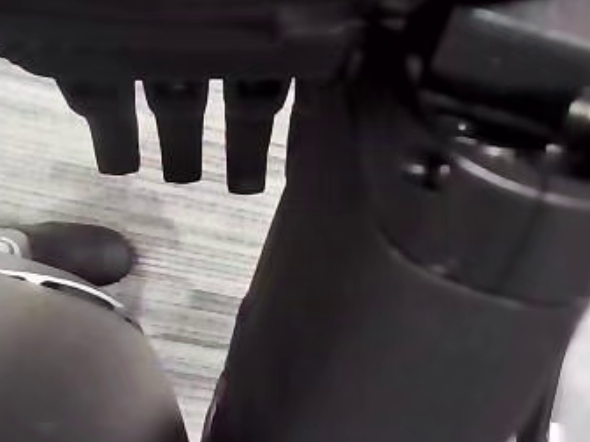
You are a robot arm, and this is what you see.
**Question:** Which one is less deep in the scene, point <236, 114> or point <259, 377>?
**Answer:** point <259, 377>

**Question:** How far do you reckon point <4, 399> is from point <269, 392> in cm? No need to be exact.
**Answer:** approximately 4cm

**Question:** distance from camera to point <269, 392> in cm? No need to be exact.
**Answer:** approximately 8cm

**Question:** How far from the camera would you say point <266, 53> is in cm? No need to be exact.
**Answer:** approximately 6cm

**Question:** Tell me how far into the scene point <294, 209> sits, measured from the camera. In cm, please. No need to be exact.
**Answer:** approximately 7cm

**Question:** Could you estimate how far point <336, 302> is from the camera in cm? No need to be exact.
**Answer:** approximately 7cm

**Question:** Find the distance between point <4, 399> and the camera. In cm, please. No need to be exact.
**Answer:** approximately 8cm

